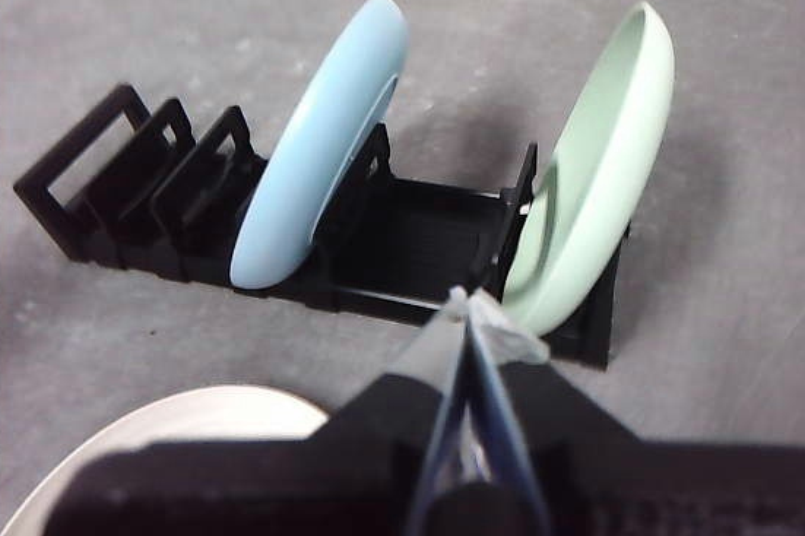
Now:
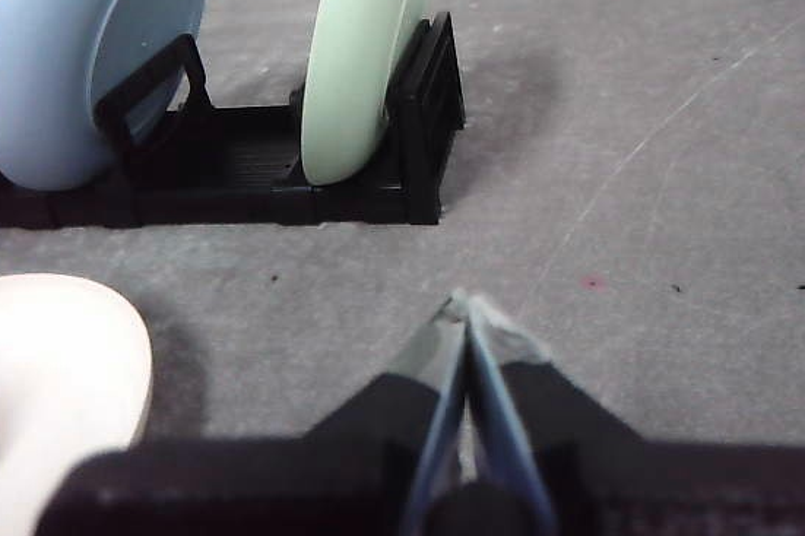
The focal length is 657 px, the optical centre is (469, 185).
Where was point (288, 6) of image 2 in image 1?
[445, 4]
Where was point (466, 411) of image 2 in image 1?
on the gripper
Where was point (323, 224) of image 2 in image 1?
hidden
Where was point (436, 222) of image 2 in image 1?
[604, 368]
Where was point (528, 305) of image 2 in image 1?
hidden
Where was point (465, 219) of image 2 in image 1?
[633, 371]
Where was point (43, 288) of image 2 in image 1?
[277, 406]
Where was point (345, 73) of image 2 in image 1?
[563, 303]
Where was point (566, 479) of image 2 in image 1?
on the gripper
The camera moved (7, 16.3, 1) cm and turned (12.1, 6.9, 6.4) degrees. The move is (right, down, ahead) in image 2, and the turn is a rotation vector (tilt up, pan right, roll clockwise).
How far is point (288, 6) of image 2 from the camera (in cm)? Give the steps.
Same point in image 1: (445, 4)
Lens distortion: small
Without the rotation = (445, 4) rotated by (-12.1, -6.9, -6.4) degrees = (355, 154)
Disparity in y = 154 - 6 = 148 px
Pixels from centre = 154 - 185 = -31 px
Depth = (focal length · move down - pixels from centre · move ahead) / disparity = (657 · 16.3 - (-31) · 1) / 148 = (10709.1 - (-31)) / 148 = 10740.1 / 148 = 72.6 cm
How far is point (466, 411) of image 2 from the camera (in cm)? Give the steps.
Same point in image 1: it moves with the camera, so can't triangulate
Estimated depth ≈ 12.4 cm
